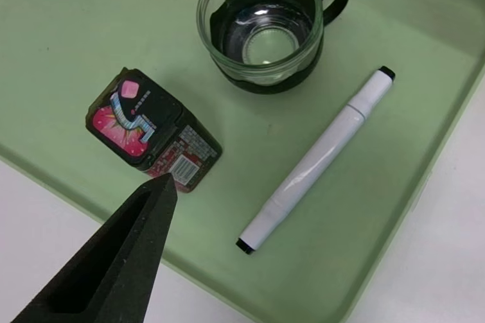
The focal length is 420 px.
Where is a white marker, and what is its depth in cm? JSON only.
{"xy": [354, 113], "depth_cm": 27.1}
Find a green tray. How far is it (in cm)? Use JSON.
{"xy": [26, 42], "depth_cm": 31.6}
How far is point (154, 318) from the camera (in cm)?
27.7
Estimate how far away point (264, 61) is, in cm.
29.5
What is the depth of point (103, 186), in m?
0.292
